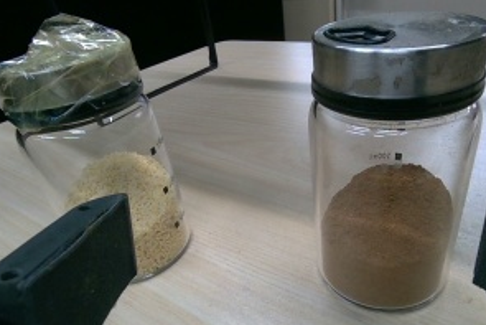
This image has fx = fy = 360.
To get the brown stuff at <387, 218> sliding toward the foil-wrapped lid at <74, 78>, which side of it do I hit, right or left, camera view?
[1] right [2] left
[1]
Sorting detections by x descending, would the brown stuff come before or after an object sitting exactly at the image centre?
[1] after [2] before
[2]
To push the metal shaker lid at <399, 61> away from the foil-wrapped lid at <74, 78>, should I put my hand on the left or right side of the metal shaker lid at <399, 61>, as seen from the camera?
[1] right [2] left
[2]
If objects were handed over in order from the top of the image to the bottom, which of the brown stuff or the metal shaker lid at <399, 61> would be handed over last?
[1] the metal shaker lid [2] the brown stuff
[2]
